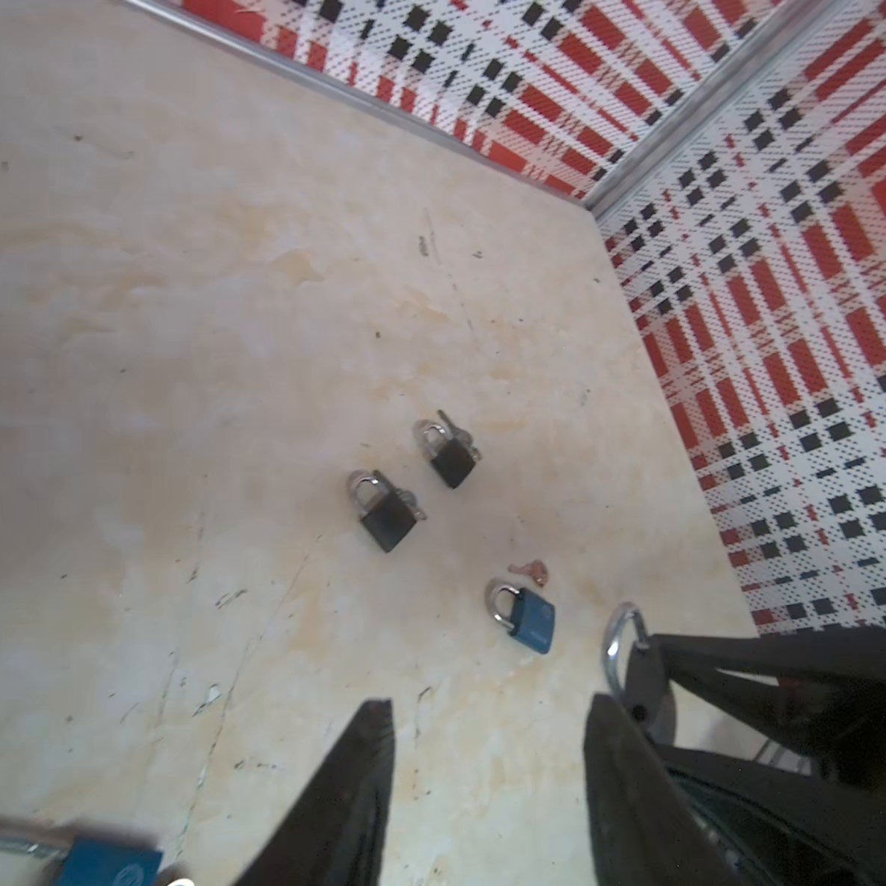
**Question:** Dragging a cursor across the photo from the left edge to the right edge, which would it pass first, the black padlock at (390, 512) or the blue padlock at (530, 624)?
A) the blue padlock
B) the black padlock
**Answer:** B)

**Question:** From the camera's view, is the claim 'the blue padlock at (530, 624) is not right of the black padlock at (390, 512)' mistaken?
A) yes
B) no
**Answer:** A)

